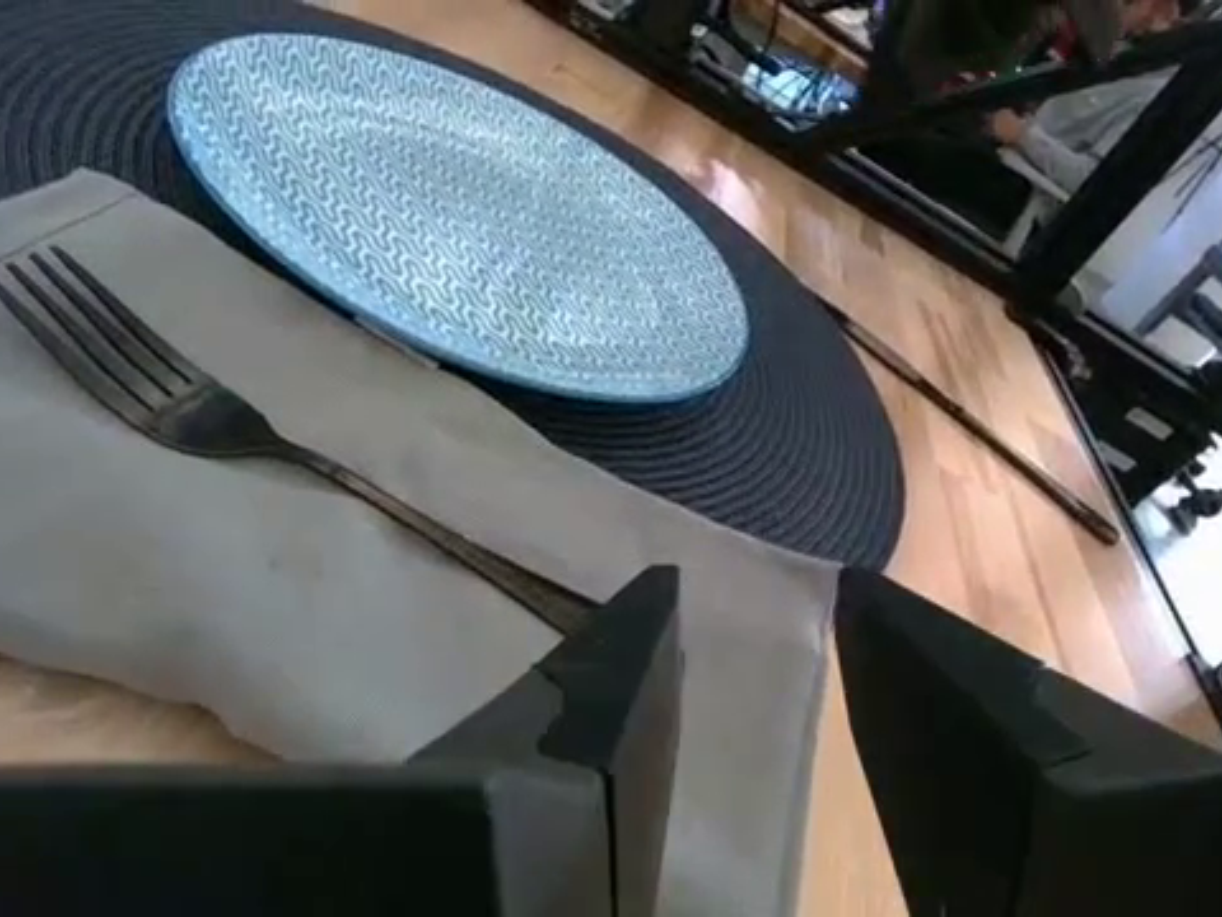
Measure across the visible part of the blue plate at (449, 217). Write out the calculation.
Physical span ≈ 20.6 cm
Edges: (173, 77), (740, 360)
Span in pixels = √((740 − 173)² + (360 − 77)²) = 634 px
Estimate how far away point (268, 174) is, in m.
0.258
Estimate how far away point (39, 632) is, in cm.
14.3
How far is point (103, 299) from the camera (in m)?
0.191
